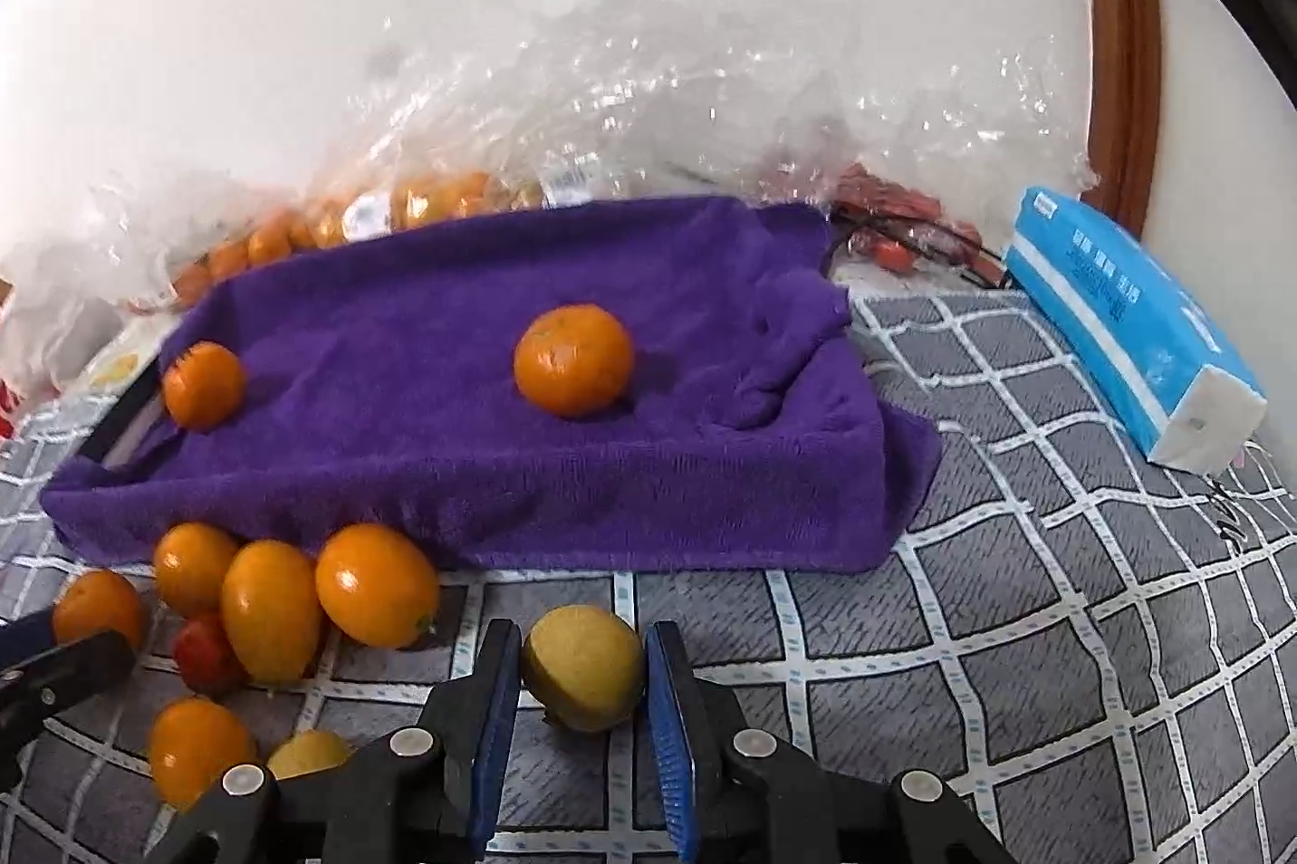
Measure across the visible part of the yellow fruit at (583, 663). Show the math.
True size: about 2.8 cm
Endpoints: (583, 604), (583, 733)
Size in the image = 733 - 604 = 129 px
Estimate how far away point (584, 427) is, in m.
0.190
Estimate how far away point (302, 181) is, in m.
0.425
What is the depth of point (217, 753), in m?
0.104
